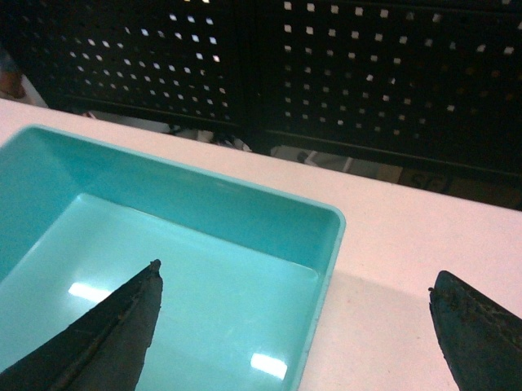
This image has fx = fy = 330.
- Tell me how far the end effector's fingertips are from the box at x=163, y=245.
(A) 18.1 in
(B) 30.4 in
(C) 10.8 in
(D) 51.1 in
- C
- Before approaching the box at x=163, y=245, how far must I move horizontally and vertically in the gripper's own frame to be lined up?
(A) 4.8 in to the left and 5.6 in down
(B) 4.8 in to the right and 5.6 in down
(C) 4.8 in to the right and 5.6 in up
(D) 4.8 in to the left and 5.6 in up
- A
